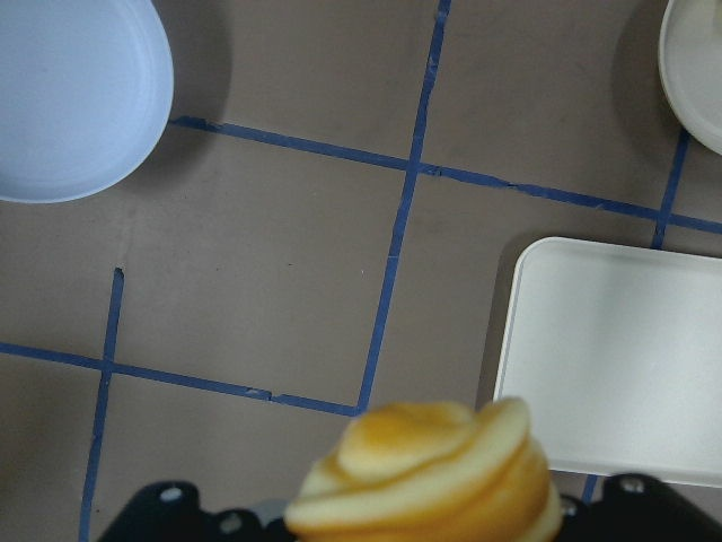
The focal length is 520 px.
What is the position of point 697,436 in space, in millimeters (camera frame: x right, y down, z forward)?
(326, 161, 508)

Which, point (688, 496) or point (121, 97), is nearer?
point (121, 97)

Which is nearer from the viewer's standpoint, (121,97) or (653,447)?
(121,97)

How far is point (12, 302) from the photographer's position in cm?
48.9

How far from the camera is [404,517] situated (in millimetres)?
113

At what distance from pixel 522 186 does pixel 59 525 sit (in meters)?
0.557

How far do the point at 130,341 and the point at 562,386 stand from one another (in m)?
0.411

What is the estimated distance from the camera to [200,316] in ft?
1.611

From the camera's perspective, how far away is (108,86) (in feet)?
1.510

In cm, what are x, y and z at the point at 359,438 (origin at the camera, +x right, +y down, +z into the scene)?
(-0.1, 4.4, 13.7)

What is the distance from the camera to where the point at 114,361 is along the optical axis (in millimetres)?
497

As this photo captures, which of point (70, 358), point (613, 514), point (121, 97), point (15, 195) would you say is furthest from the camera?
point (70, 358)

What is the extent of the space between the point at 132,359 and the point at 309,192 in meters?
0.231

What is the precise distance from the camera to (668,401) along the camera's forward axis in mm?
503

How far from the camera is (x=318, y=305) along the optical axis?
491 mm

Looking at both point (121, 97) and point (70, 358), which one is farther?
point (70, 358)

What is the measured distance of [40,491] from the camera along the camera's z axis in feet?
1.684

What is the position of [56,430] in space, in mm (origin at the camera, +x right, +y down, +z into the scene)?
(-296, 154, 505)

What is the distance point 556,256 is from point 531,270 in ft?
0.084

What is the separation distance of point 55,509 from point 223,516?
1.720 feet

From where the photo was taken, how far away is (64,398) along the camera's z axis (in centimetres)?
50.1

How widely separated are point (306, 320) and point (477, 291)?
162mm

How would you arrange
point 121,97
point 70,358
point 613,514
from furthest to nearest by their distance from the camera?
point 70,358, point 121,97, point 613,514
